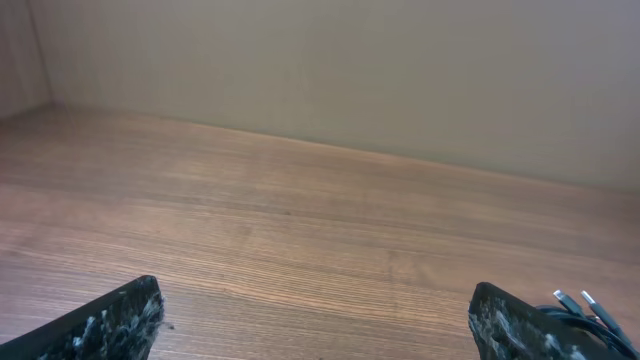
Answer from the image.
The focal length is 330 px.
<question>For this image, determine the depth of the spot at pixel x=364, y=211.</question>
<answer>Approx. 17.5 inches</answer>
<question>Please determine how far apart the spot at pixel x=378, y=260 and the spot at pixel x=103, y=16 are.</question>
<answer>Approx. 23.5 inches</answer>
<question>does the camera sit more than 30 inches from the spot at pixel x=103, y=16
True or false?</question>
<answer>False</answer>
<question>the depth at the spot at pixel x=131, y=197?</question>
<answer>Approx. 15.6 inches</answer>
<question>Compare the depth of the spot at pixel x=277, y=69 and the spot at pixel x=621, y=312. Which is farther?</question>
<answer>The spot at pixel x=277, y=69</answer>
<question>Which object, the spot at pixel x=378, y=260 or the spot at pixel x=97, y=177, has more distance to the camera?</question>
<answer>The spot at pixel x=97, y=177</answer>
